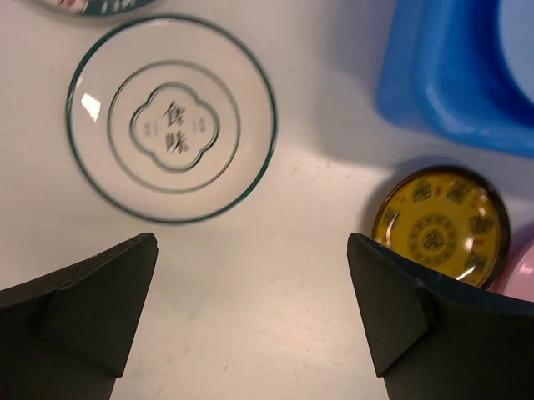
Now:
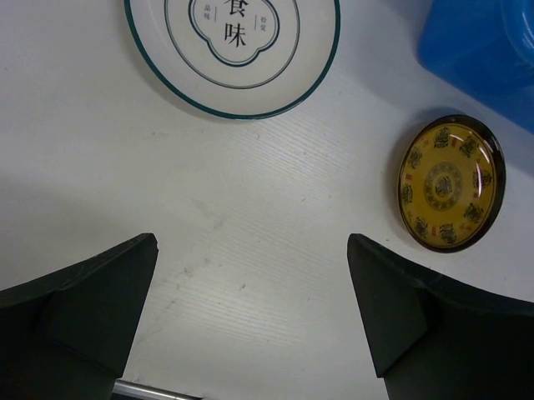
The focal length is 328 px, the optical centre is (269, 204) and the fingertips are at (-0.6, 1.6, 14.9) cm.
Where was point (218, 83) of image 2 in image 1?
[168, 191]
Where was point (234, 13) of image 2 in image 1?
[173, 123]
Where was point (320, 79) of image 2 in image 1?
[266, 165]
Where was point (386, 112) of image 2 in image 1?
[351, 177]
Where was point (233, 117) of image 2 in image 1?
[184, 222]
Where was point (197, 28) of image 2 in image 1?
[141, 145]
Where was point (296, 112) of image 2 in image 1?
[250, 200]
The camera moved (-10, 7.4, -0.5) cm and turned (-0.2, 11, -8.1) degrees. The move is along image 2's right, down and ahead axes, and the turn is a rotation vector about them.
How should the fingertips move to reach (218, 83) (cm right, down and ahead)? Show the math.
Match in image 1: (168, 191)
Lens distortion: small
Without the rotation = (168, 191) rotated by (0.2, -11, 8.1) degrees = (97, 169)
Parallax in x = 97 - 218 = -121 px
Pixels from centre = 97 - 269 = -172 px
Depth = (focal length × move right - pixels from centre × move ahead) / parallax = (328 × (-10) - (-172) × (-0.5)) / (-121) = (-3280 - 86) / (-121) = -3366 / (-121) = 27.8 cm
Right of the camera = (x - centre x) × depth / focal length = (218 - 269) × 27.8 / 328 = -4.3 cm
Down from the camera = (y - centre y) × depth / focal length = (83 - 204) × 27.8 / 328 = -10.3 cm
Offset = (right, down, depth) - fingertips = (-4.3, -10.3, 27.8) - (-0.6, 1.6, 14.9) = (-3.7, -11.9, 12.9) cm
Between the fingers? no
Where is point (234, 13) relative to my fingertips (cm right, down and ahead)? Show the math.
Match in image 1: (173, 123)
Lens distortion: small
Without the rotation = (173, 123) rotated by (0.2, -11, 8.1) degrees = (114, 97)
Parallax in x = 114 - 234 = -120 px
Pixels from centre = 114 - 269 = -155 px
Depth = (focal length × move right - pixels from centre × move ahead) / parallax = (328 × (-10) - (-155) × (-0.5)) / (-120) = (-3280 - 77.5) / (-120) = -3357.5 / (-120) = 28.0 cm
Right of the camera ≈ -3.0 cm
Down from the camera ≈ -16.5 cm
Offset = (right, down, depth) - fingertips = (-3.0, -16.5, 28.0) - (-0.6, 1.6, 14.9) = (-2.4, -18.1, 13.1) cm
Between the fingers? no
